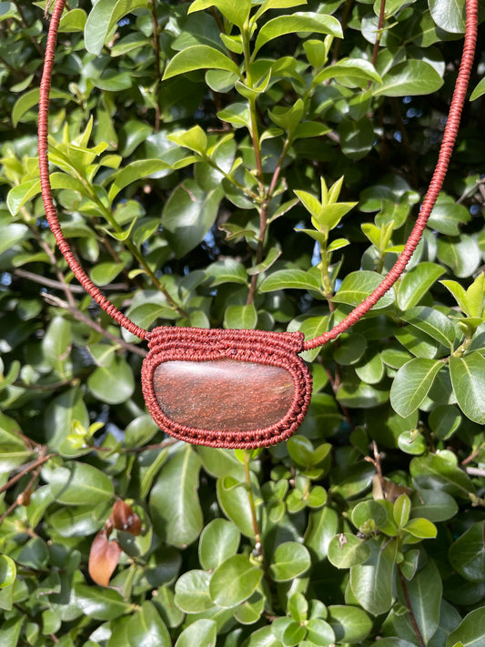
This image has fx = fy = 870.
Depth estimate for the reddish leaf at column 103, row 559, please. Tell me briefly.

The reddish leaf at column 103, row 559 sits about 369 mm away.

Judging from the image, how far is the pendant at column 226, row 385 from the oval polished stone at column 222, row 393? Tell me briefly.

Somewhere around 3 mm.

Compute the depth of the pendant in camera coordinates. Tell me briefly.

299 mm, roughly.

Say which is more distant from the camera: the point at column 237, row 427 or the green leaf at column 177, row 500. Tell me briefly.

The farther one is the green leaf at column 177, row 500.

What's the distance from my viewpoint to the oval polished stone? Tell me briefly.

About 300 mm from the camera.

